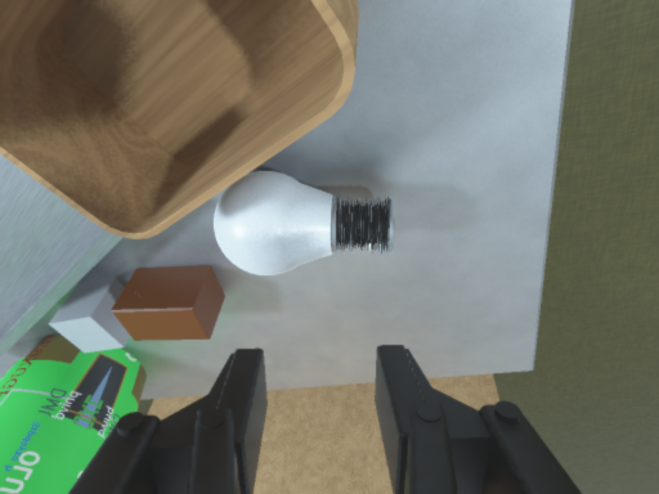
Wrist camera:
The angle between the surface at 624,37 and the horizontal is 0°.
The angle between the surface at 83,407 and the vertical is 4°.
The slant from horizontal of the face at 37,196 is 0°.
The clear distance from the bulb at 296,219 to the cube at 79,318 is 10.2 cm.
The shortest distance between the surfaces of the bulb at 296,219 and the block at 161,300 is 4.3 cm.
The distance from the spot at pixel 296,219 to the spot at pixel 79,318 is 15.3 cm.
